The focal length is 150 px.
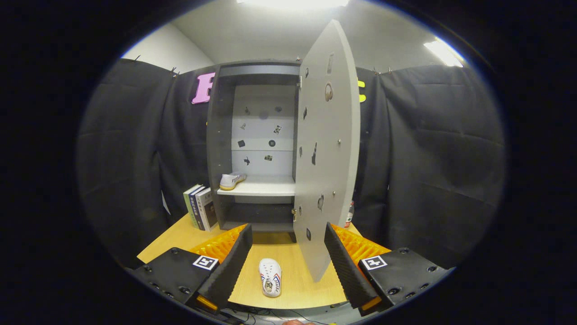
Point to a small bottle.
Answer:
[349,217]

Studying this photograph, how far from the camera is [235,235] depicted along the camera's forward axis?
11.7 centimetres

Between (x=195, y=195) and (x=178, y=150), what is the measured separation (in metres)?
0.506

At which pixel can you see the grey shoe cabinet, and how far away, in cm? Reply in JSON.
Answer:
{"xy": [225, 135], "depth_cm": 63.8}

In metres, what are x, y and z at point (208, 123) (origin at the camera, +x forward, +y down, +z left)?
(0.446, -0.184, 0.299)

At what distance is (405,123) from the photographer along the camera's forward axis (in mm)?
715

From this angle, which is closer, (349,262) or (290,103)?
(349,262)

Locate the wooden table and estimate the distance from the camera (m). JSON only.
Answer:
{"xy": [180, 237], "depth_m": 0.518}

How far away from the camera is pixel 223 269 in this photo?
0.063 m

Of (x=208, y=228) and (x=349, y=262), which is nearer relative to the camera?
(x=349, y=262)

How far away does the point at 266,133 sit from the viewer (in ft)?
2.479

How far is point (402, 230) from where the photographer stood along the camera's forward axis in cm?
71.4

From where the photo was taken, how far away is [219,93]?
47.5cm

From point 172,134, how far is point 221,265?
113.9 cm

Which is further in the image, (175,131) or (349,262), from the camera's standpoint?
(175,131)

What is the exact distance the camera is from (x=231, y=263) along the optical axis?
0.258 feet

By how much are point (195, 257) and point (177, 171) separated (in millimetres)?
1088

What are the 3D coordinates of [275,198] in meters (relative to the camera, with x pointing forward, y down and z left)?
(0.853, 0.206, 0.098)

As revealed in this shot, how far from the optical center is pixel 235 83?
1.895ft

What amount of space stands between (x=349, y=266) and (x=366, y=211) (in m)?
1.040
